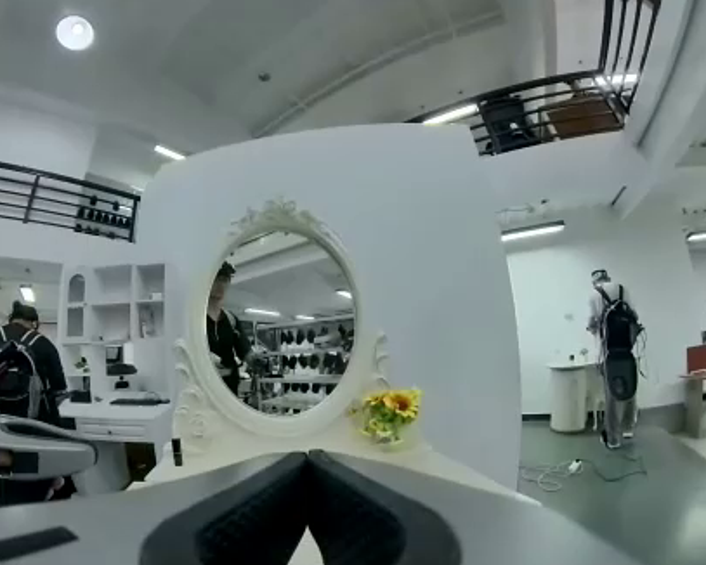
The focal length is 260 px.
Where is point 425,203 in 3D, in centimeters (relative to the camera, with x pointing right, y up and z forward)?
(27.5, 29.8, 99.5)

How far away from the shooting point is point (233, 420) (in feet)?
1.928

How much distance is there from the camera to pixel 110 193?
116.87 inches

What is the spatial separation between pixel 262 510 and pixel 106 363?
264.7 cm

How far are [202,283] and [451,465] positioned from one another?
898mm

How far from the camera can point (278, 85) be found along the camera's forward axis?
4.654 meters

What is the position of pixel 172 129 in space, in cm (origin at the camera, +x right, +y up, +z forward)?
(-328.0, 310.3, 407.7)

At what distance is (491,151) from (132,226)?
4.940 metres

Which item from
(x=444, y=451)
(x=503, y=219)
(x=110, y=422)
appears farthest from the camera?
(x=503, y=219)

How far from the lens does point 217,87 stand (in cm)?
431.1

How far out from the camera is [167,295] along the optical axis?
5.714 feet

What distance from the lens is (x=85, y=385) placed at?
1333 mm

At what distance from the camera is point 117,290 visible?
1671 millimetres

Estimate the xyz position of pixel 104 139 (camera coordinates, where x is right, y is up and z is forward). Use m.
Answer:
(-4.081, 2.710, 3.160)

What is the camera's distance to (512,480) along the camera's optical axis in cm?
72.9

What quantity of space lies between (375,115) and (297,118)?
1.699 metres

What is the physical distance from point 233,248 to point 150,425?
1.391 metres

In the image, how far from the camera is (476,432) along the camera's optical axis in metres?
0.761

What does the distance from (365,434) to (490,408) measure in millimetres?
447

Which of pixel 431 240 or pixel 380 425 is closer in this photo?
pixel 380 425

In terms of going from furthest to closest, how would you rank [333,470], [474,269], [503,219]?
[503,219]
[474,269]
[333,470]

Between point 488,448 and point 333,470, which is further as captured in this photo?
point 488,448

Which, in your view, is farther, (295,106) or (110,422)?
(295,106)
